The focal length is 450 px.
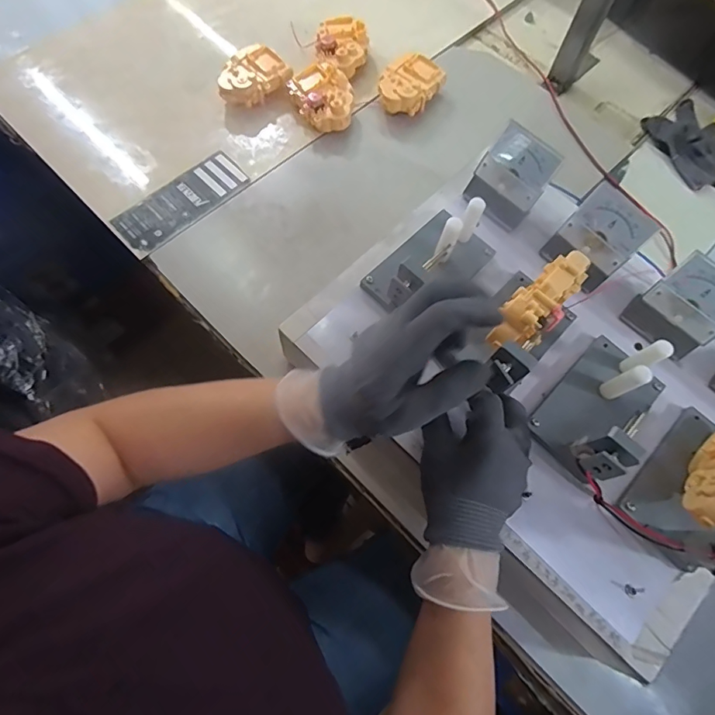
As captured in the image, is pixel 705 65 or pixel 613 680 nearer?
pixel 613 680

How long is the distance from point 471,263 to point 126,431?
331mm

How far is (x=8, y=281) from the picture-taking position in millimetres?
940

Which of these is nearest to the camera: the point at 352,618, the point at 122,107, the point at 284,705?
the point at 284,705

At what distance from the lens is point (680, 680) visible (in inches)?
15.60

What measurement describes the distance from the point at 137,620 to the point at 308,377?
0.18 metres

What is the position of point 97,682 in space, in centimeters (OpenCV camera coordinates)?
(-11.0, 13.7, 19.1)

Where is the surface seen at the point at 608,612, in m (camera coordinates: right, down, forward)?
(0.190, 0.193, 0.344)

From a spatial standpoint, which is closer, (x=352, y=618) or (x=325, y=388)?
(x=325, y=388)

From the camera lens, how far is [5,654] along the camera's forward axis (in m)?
0.18

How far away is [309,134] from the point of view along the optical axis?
1.965ft

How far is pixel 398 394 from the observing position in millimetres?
289

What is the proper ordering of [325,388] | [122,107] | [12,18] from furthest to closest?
[12,18], [122,107], [325,388]

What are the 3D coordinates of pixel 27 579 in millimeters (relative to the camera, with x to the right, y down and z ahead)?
(-147, 99, 201)

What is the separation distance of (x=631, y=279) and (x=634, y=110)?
14.60 inches

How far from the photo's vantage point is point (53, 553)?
0.22m

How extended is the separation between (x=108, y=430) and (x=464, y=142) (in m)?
0.54

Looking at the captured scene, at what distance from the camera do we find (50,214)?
34.57 inches

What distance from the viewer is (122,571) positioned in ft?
0.78

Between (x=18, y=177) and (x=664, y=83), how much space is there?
105.4 cm

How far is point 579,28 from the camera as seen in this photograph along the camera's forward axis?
0.60m

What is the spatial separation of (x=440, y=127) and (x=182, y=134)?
0.34 metres

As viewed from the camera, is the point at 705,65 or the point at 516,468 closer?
the point at 516,468
